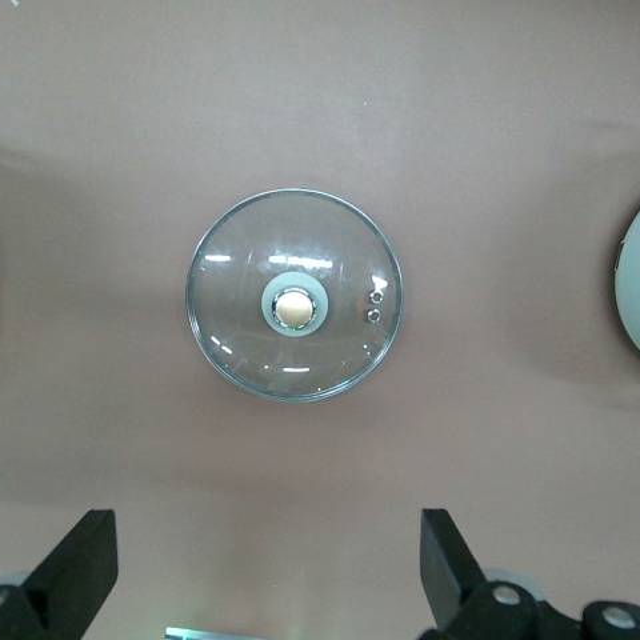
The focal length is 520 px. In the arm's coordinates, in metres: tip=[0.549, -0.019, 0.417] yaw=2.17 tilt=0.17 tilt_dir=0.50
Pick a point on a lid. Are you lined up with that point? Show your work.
Lid: pixel (294, 286)
Going straight down, the gripper lands at: (298, 293)
Error right in the image ≈ -0.005 m
Error up in the image ≈ 0.006 m
Image right, in the arm's axes = (cos(yaw), sin(yaw)) = (cos(2.17), sin(2.17)) = (-0.564, 0.826)
Image up, in the arm's axes = (-sin(yaw), cos(yaw)) = (-0.826, -0.564)
Move = error right * image right + error up * image up = -0.005 * (-0.564, 0.826) + 0.006 * (-0.826, -0.564) = (-0.002, -0.008) m
New position = tip + move = (0.549, -0.019) + (-0.002, -0.008) = (0.547, -0.027) m
Distance to move = sqrt((-0.002)^2 + (-0.008)^2) = 0.008 m
Lined up (within 0.02 m)? 0.008 < 0.02, so yes
